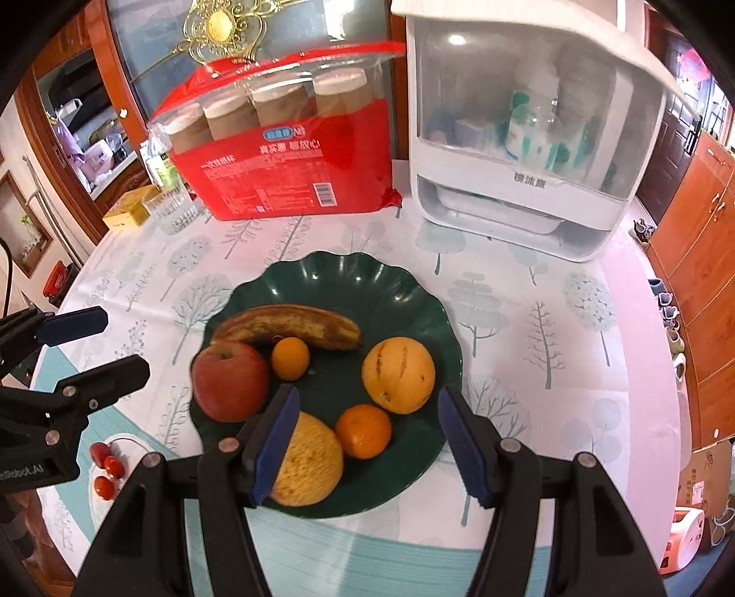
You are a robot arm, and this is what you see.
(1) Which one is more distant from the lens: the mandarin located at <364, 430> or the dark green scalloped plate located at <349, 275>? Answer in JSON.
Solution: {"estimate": "dark green scalloped plate"}
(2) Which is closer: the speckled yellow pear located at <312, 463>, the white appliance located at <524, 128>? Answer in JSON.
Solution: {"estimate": "speckled yellow pear"}
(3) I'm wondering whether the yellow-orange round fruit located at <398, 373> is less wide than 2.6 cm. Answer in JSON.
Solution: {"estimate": false}
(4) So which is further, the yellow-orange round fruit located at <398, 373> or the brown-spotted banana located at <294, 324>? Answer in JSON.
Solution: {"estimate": "brown-spotted banana"}
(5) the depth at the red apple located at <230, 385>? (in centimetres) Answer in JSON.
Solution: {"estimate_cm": 18.0}
